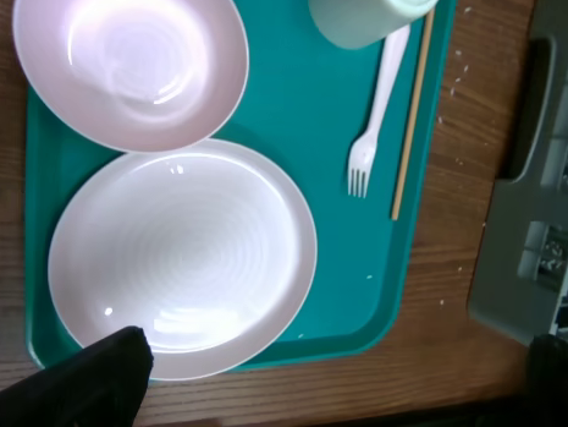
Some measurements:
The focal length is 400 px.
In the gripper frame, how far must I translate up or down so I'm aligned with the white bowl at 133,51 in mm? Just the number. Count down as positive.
-51

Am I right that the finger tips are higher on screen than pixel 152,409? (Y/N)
Y

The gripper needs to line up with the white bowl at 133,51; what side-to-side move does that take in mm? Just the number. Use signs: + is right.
-133

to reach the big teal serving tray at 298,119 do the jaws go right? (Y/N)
N

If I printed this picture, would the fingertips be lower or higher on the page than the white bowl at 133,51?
lower

